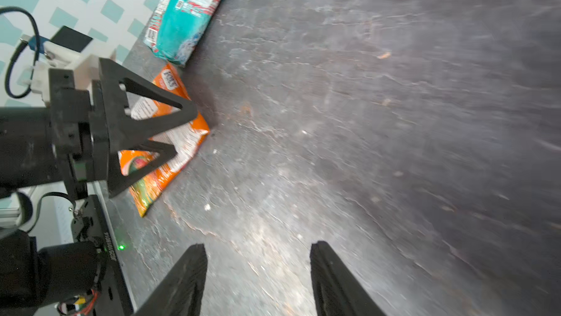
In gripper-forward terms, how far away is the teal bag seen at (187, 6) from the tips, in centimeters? 27.7 centimeters
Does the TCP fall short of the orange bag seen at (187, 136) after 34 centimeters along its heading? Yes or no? no
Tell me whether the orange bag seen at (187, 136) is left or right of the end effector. left
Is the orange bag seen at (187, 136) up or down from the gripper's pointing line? down
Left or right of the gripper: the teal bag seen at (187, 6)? left
